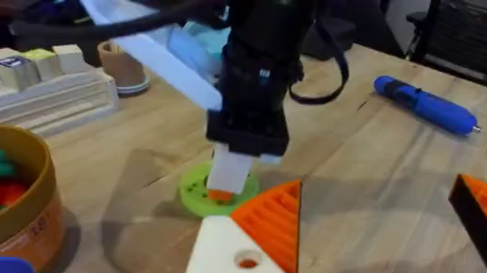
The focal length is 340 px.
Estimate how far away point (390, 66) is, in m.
0.844
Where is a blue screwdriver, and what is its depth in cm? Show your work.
Location: (432, 108)
Edges: (377, 79), (481, 131)
Size in the image = sqrt((481 - 377)^2 + (131 - 79)^2) = 116 px
Real size: about 21.5 cm
Distance = focal length * real size / size in the image = 340 * 21.5 / 116 = 63.0 cm
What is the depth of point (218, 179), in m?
0.296
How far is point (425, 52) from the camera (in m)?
1.702
